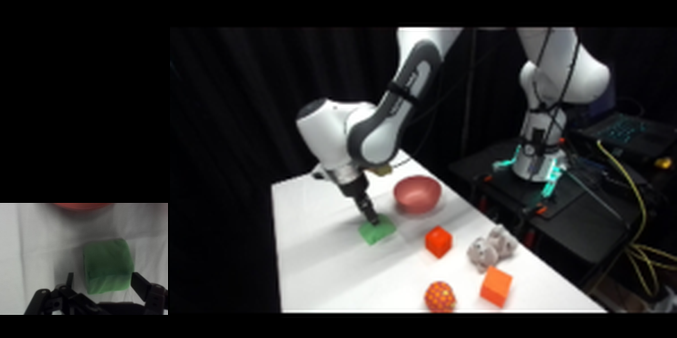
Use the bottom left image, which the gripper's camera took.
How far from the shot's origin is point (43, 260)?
0.680 feet

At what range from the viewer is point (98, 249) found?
179 millimetres

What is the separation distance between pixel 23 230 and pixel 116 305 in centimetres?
20.3

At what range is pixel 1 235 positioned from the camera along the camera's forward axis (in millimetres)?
205

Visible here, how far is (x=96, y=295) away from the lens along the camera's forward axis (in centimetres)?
21.1

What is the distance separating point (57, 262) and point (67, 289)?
0.113 metres

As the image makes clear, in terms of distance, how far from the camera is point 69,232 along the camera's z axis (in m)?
0.204

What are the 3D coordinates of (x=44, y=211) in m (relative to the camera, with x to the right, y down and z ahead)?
(-0.072, -0.078, 0.203)

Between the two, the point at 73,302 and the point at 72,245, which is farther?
the point at 72,245

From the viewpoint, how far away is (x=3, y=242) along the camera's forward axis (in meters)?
0.206

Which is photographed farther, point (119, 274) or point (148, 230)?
point (148, 230)

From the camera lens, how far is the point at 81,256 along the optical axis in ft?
0.678

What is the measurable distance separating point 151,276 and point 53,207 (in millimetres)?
227

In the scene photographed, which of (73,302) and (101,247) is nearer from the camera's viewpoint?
(73,302)

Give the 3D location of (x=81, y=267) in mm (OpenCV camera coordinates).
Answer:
(-5, 26, 208)

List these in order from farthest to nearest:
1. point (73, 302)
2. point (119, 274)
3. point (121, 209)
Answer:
point (121, 209) → point (119, 274) → point (73, 302)

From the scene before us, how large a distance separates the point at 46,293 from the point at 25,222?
16.0 centimetres

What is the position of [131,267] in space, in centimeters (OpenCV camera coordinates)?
(7.3, 2.1, 16.6)

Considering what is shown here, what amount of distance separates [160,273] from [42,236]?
9.40 inches

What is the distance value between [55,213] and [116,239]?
0.123m

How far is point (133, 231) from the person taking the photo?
204 millimetres

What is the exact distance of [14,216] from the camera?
203 mm

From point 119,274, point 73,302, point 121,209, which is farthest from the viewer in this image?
point 121,209
